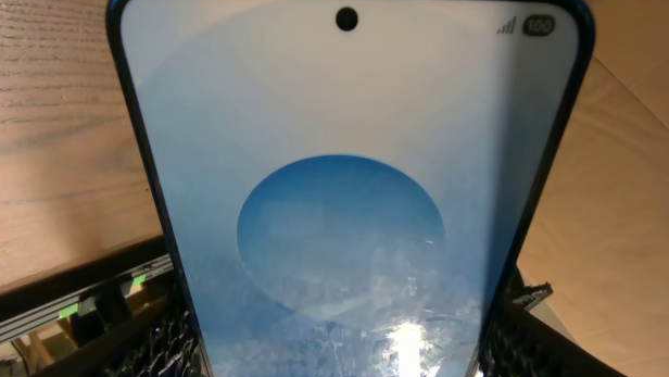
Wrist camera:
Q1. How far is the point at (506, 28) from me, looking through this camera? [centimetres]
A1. About 5.8cm.

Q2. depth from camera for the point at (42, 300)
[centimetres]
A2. About 31.1cm.

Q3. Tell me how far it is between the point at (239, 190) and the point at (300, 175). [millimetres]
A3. About 13mm.

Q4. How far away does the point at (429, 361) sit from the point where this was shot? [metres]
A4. About 0.093m.

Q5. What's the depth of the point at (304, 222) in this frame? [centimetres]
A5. About 7.6cm.

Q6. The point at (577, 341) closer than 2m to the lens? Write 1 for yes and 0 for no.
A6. 1

